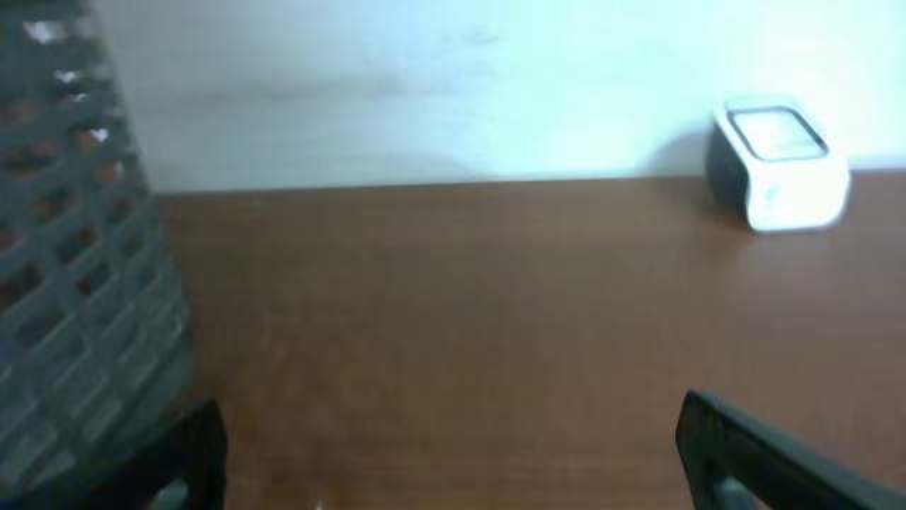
The Euclidean distance from the gripper fingertips to the grey perforated plastic basket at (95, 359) is 0.248 meters.
